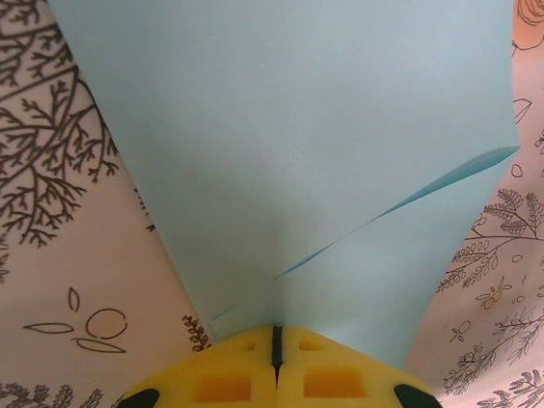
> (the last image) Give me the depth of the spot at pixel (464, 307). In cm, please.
12.9 cm
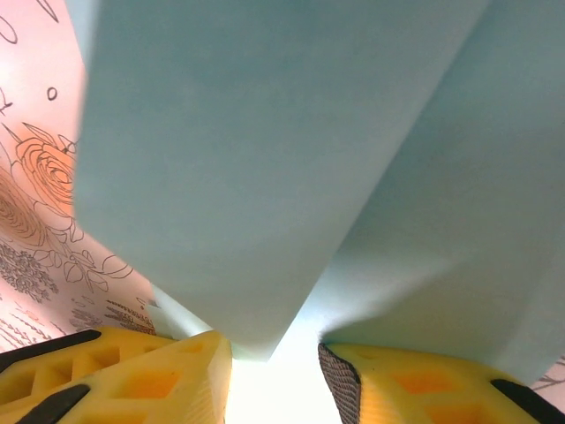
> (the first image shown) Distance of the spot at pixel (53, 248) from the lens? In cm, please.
6.3 cm
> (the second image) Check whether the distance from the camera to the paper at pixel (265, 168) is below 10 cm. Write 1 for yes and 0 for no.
1
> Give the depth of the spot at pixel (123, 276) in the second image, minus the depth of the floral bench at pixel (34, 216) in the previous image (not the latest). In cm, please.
5.0 cm
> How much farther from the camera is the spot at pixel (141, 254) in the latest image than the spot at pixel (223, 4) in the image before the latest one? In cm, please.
3.6 cm
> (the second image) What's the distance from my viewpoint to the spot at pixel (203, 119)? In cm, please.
6.2 cm
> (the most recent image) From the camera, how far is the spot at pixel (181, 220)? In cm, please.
8.0 cm
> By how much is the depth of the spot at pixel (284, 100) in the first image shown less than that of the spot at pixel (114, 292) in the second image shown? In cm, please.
4.8 cm
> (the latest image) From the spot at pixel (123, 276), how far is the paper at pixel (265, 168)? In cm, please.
7.4 cm
